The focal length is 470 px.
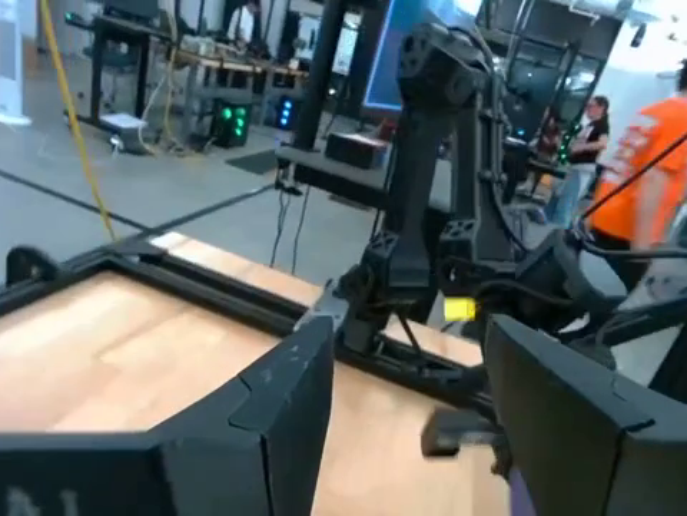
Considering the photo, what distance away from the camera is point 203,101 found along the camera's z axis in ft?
15.765

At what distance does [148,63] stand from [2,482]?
4971 mm

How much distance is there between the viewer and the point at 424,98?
0.501 metres

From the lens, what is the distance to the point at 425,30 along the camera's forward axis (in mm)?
485

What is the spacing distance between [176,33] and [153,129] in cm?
86.8

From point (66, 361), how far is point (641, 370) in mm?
3190

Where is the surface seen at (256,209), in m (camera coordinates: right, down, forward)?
(-0.648, -0.361, 3.549)

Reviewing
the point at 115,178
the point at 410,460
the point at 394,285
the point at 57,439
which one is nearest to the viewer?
the point at 57,439

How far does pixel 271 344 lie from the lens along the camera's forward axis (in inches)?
23.53

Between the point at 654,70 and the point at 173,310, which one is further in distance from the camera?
the point at 654,70

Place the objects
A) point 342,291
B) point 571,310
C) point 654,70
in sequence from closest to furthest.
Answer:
point 571,310, point 342,291, point 654,70

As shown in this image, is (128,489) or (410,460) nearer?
(128,489)

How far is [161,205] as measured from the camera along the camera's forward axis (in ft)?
10.267

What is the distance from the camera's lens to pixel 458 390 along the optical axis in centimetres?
56.3

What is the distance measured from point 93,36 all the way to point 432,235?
4312 millimetres

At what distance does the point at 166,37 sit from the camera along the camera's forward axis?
4141 millimetres

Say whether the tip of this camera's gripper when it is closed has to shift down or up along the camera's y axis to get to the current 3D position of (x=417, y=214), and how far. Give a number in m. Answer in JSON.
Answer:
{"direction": "up", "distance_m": 0.072}

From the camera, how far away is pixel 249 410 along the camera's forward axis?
64 mm

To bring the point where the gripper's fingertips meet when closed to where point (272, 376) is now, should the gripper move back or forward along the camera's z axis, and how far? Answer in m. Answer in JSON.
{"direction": "back", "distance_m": 0.034}

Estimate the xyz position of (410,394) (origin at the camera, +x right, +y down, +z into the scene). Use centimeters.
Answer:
(8.4, 17.1, 57.3)

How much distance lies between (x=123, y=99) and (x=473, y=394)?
4.764 metres

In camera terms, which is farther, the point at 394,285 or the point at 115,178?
the point at 115,178

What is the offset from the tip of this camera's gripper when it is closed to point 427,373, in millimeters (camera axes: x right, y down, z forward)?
(91, 127, 477)

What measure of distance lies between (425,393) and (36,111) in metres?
4.926

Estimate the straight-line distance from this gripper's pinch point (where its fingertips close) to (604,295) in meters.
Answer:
0.301

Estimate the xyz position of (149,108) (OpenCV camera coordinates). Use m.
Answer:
(-1.812, -1.402, 4.449)

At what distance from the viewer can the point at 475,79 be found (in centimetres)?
46.8
